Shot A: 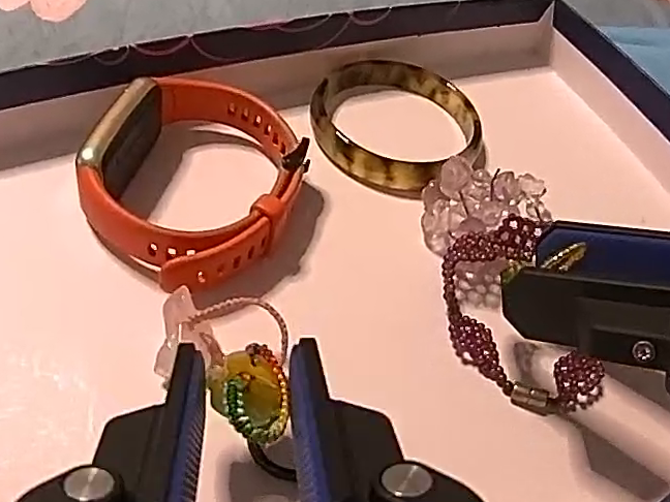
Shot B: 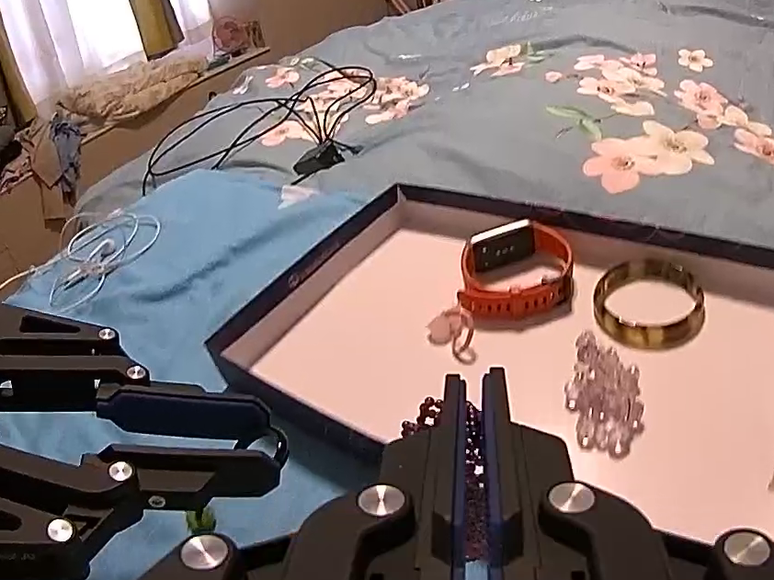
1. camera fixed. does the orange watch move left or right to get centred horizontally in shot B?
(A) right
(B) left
(B) left
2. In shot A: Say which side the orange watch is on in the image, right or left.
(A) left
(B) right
(A) left
